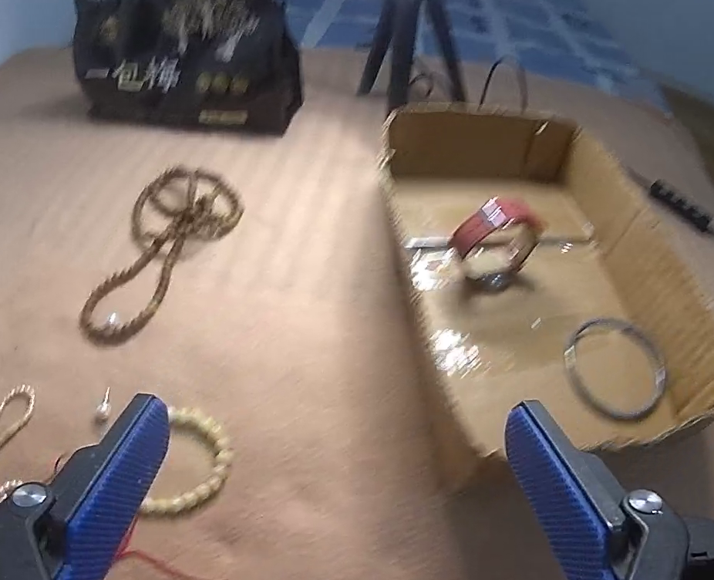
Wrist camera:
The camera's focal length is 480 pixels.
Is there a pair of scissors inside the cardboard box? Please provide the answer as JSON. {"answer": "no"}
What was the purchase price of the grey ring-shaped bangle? The photo cannot show that.
What is the distance between the camera and the spot at pixel (94, 520)? 2.7 inches
What distance separates the spot at pixel (376, 68) from the camera? 17.8 inches
What is the Euclidean distance between the cardboard box at pixel (662, 264) and the spot at pixel (533, 97)? 12.4 inches
Of the two, the spot at pixel (533, 97) and the cardboard box at pixel (662, 264), which is closest to the camera? the cardboard box at pixel (662, 264)
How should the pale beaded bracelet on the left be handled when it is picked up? It should be grasped gently by its beads, without stretching it or pulling on it sharply.
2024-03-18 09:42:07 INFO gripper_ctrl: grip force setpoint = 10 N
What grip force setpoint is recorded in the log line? The recorded grip force setpoint is 10 N.
